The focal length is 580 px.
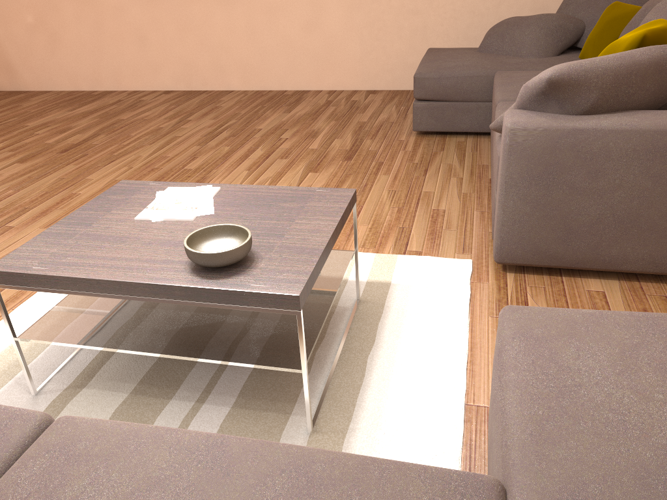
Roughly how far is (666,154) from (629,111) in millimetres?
270

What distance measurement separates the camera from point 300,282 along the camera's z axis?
69.3 inches

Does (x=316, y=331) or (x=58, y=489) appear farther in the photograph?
(x=316, y=331)

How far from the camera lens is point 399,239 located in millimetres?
3230

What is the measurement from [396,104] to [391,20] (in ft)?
3.36

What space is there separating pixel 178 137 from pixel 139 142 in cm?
35

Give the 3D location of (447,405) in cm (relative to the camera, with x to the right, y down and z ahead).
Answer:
(40, 55, 204)

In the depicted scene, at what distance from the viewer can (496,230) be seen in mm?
2739

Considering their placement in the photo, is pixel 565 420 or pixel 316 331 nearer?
pixel 565 420

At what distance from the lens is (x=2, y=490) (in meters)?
1.12

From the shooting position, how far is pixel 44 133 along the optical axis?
5.72 metres

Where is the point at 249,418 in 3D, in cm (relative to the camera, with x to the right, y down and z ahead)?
(-30, 59, 204)

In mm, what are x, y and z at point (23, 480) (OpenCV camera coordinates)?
(-611, 454, 1137)

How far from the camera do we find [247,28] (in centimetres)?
669

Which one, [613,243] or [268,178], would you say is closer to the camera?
[613,243]

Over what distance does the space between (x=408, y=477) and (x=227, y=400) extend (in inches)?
45.7

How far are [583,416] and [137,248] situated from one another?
1511 mm

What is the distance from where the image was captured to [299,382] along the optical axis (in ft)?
7.18

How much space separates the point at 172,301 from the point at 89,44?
6588 millimetres

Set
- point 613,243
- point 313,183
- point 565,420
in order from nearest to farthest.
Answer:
point 565,420
point 613,243
point 313,183

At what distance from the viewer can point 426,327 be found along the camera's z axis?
2.46 meters

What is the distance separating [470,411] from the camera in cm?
202

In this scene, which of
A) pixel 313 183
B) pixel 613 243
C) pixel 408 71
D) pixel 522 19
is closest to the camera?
pixel 613 243
